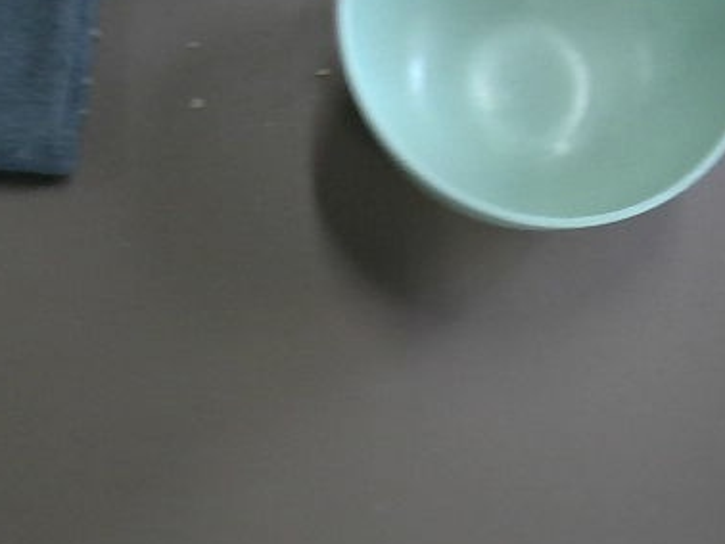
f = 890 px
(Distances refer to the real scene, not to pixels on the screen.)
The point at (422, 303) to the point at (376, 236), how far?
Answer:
Approx. 1.1 inches.
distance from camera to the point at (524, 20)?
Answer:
Approx. 12.8 inches.
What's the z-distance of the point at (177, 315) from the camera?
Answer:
Approx. 12.2 inches.
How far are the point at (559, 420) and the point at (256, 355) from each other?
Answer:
Approx. 4.3 inches.
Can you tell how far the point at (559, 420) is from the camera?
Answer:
Approx. 12.2 inches.
